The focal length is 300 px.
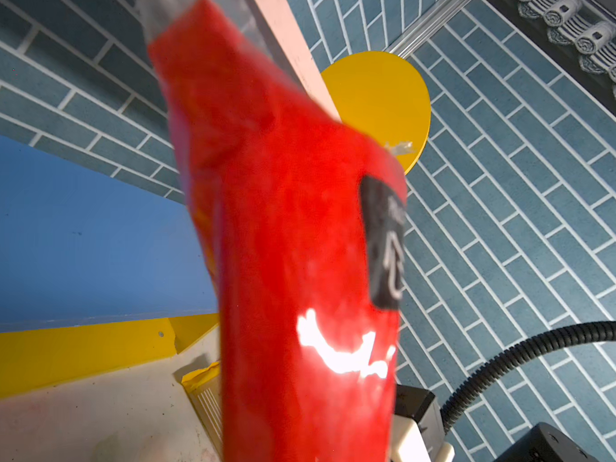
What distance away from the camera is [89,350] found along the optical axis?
373 mm

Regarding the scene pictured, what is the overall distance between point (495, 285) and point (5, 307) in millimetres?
704

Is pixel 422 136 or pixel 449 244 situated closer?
pixel 422 136

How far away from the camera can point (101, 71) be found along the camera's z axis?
1.397 feet

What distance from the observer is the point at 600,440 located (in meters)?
0.503

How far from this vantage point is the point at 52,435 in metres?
0.293

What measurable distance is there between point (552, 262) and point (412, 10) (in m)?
0.544

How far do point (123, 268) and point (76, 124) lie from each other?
260 mm

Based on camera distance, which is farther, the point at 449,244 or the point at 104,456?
the point at 449,244

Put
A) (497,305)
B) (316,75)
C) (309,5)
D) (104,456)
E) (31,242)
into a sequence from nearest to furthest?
(316,75) < (31,242) < (104,456) < (309,5) < (497,305)

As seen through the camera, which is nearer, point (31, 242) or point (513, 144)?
point (31, 242)

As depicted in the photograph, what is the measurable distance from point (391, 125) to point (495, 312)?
0.408 meters

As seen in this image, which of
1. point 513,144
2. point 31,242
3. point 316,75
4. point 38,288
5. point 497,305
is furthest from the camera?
point 513,144

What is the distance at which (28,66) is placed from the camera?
1.236 ft

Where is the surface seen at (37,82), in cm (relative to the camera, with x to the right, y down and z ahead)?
(-33.6, -17.0, 39.2)

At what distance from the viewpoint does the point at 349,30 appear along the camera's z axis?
0.624 meters

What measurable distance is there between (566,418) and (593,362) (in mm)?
106

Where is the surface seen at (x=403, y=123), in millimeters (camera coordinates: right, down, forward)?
(128, -132, 431)

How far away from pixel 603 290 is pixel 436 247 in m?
0.279

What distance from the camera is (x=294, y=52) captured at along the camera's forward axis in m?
0.175

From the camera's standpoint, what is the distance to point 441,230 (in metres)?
0.646

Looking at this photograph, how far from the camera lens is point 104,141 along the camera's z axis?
1.631 ft

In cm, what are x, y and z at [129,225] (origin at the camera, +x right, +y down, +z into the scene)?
(-22.7, -0.5, 38.2)
